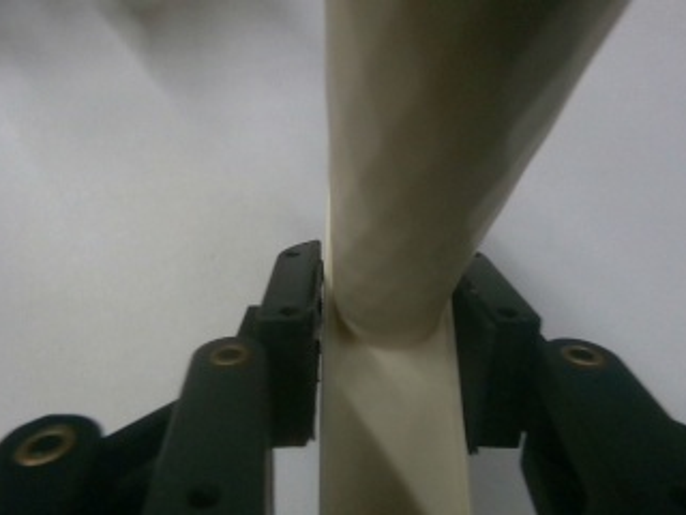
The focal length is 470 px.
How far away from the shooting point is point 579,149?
0.225 metres

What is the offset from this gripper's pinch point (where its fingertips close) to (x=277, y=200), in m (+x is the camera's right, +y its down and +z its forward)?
(-0.036, -0.032, 0.100)

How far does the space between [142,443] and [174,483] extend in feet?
0.062

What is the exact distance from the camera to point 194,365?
0.225 ft

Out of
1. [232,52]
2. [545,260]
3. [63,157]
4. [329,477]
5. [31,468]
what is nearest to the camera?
[31,468]

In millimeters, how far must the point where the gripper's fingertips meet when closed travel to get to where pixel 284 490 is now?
88

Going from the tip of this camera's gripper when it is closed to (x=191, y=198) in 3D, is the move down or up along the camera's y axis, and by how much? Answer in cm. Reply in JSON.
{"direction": "up", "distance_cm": 3.4}

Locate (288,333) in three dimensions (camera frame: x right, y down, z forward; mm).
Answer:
(-9, 13, 77)

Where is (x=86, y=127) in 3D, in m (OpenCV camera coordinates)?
(-0.133, -0.067, 0.237)

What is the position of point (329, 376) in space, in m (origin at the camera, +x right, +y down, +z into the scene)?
(-0.003, 0.021, 0.083)

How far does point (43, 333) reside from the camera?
7.26 inches

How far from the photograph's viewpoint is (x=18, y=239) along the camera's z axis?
0.675ft

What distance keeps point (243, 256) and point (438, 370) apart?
0.434 ft

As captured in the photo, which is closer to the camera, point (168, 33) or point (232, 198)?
point (232, 198)

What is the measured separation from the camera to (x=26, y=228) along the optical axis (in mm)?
209

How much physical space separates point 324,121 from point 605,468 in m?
0.210

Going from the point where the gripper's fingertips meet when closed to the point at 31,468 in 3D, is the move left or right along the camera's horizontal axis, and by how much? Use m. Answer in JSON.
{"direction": "left", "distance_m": 0.042}

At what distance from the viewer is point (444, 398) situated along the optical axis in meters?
0.081

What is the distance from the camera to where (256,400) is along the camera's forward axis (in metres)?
0.062

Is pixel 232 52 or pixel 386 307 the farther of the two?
pixel 232 52

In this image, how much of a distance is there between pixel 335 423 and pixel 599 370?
0.135 feet

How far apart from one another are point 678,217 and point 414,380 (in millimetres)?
186

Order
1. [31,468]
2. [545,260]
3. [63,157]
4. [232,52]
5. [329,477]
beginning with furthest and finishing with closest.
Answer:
[232,52] > [63,157] > [545,260] > [329,477] > [31,468]

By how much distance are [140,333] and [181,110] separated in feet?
0.401

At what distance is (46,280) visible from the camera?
0.196m

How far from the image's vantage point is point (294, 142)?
0.229 meters
